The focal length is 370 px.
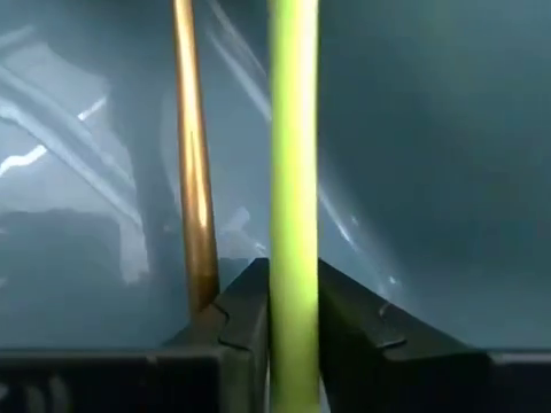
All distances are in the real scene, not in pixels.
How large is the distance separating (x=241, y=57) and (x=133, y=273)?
91mm

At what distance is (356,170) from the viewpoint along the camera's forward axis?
0.149m

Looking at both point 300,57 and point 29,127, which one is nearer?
point 300,57

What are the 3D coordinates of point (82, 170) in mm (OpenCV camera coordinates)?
(-58, -11, 107)

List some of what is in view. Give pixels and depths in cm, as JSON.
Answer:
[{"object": "teal plastic bin", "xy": [456, 172], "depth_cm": 12.7}, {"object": "green handle", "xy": [293, 172], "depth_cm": 7.3}]

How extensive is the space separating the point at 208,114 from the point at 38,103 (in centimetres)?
5.4

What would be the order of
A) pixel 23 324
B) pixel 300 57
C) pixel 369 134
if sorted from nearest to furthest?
pixel 300 57, pixel 23 324, pixel 369 134

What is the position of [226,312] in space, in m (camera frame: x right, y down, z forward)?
(-0.009, 0.020, 0.069)

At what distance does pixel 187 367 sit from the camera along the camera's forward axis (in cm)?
3.4

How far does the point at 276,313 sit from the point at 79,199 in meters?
0.070

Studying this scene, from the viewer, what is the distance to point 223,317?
0.221 ft

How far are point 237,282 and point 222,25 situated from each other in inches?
4.13

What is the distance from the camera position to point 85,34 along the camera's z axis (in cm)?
11.2

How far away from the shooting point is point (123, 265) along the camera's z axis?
11.0 cm

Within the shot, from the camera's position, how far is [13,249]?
0.095 metres

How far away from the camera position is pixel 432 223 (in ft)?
0.464

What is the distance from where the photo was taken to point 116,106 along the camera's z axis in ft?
0.378

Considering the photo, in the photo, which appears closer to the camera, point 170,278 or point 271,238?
point 271,238
